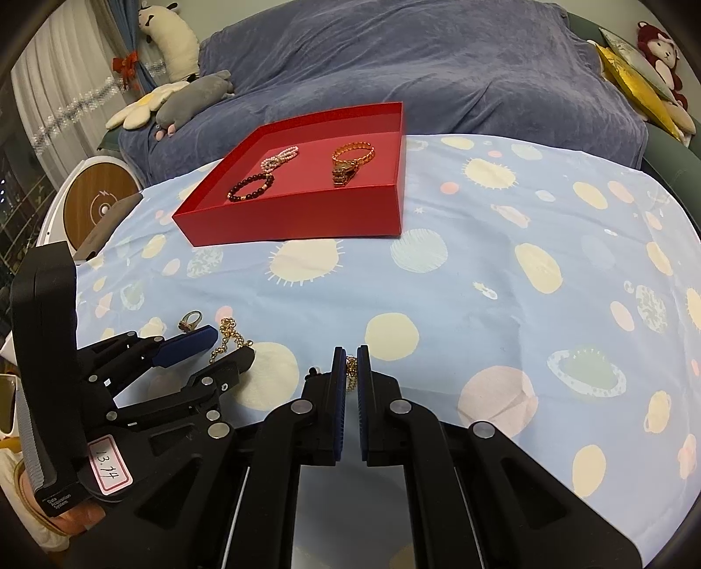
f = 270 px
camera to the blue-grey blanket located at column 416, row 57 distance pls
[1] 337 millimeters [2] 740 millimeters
[2] 740 millimeters
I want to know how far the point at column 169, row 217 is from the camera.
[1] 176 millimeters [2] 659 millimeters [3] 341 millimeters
[3] 341 millimeters
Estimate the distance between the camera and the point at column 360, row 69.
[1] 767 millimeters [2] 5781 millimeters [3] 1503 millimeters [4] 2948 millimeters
[1] 767 millimeters
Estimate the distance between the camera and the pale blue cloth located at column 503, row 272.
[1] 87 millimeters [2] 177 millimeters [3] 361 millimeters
[2] 177 millimeters
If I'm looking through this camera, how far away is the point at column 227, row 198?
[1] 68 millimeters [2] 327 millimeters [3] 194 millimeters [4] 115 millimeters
[2] 327 millimeters
